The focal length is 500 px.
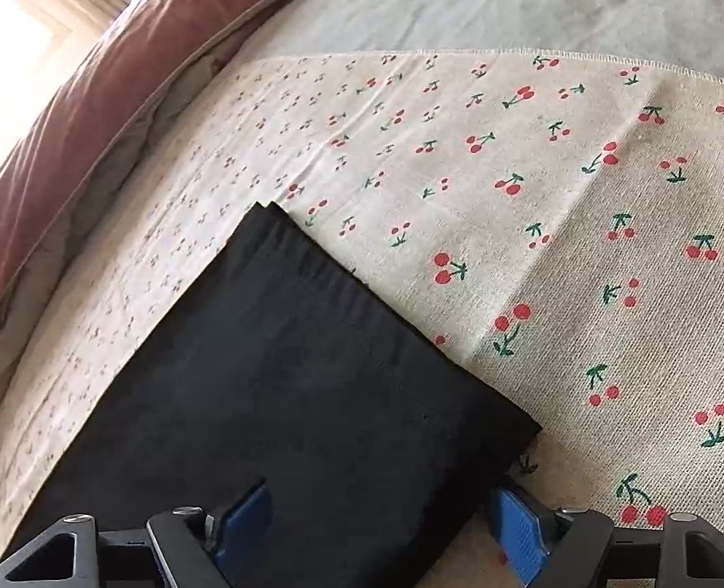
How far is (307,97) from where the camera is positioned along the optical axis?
15.54 inches

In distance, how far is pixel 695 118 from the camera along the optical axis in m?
0.155

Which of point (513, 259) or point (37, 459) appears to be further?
point (37, 459)

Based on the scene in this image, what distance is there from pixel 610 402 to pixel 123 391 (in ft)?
0.968

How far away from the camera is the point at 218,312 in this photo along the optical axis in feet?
0.908

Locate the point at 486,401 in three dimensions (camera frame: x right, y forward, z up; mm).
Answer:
(38, 149, -33)

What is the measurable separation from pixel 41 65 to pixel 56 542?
2.560m

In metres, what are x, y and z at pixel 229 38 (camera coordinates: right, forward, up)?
(-0.204, 0.687, 0.399)

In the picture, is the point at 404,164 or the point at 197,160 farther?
the point at 197,160

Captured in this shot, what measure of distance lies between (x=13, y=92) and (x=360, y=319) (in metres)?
2.501

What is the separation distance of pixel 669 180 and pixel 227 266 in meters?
0.239

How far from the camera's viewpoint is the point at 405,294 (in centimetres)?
20.1

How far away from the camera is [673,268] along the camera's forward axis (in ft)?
0.443

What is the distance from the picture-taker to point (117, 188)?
2.320 ft

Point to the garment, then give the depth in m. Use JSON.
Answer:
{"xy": [279, 373], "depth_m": 0.215}

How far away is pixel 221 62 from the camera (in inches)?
26.88

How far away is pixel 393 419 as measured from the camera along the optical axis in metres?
0.165
